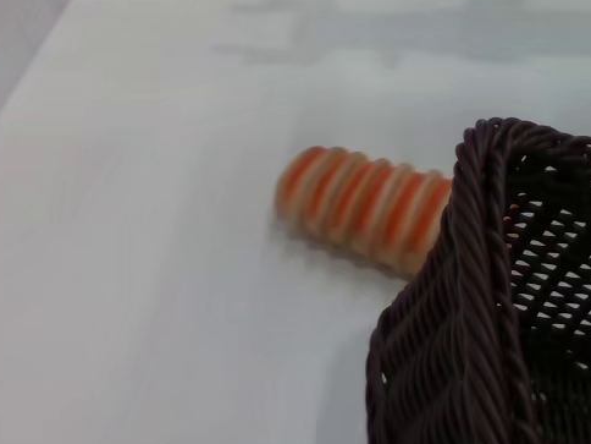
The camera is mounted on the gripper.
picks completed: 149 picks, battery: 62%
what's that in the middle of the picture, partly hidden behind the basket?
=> a ridged orange and cream roll, maybe bread
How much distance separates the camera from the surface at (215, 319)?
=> 46.1 centimeters
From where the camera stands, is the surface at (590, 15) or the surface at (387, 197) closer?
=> the surface at (387, 197)
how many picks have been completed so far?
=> 149 picks have been completed so far.
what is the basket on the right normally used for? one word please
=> storage
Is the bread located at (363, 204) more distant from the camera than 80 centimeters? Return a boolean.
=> false
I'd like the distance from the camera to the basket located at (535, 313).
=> 40.1 centimeters
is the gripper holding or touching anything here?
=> nothing that can be seen
